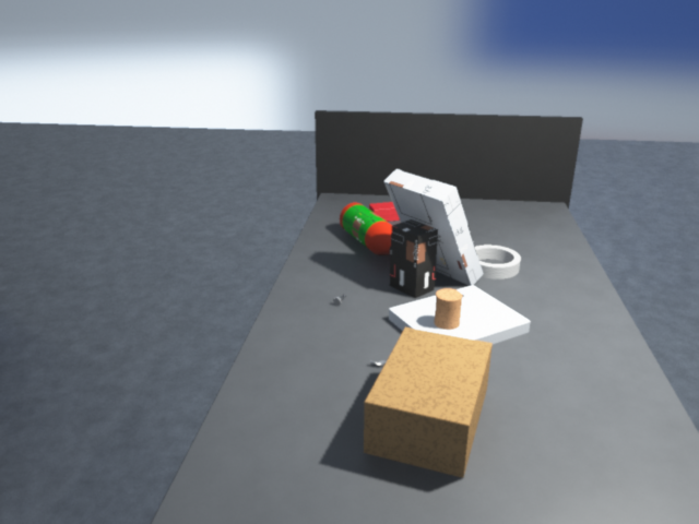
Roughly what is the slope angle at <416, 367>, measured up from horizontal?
0°.
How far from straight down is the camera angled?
65°.
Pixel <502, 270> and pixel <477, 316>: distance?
18 centimeters.
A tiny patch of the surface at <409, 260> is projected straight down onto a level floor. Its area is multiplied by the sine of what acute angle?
0°.
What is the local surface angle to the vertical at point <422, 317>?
90°.
